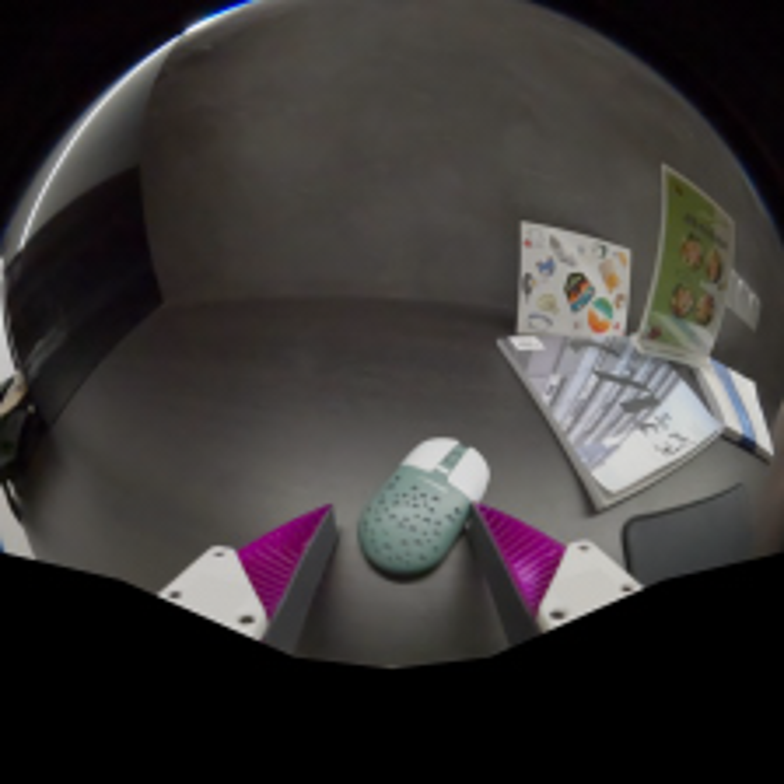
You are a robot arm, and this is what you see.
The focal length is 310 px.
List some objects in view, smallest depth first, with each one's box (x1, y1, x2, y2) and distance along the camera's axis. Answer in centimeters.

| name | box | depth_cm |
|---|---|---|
| green and white computer mouse | [357, 438, 490, 578] | 16.1 |
| gray magazine | [497, 336, 724, 511] | 24.9 |
| white sticker sheet | [518, 220, 630, 336] | 35.2 |

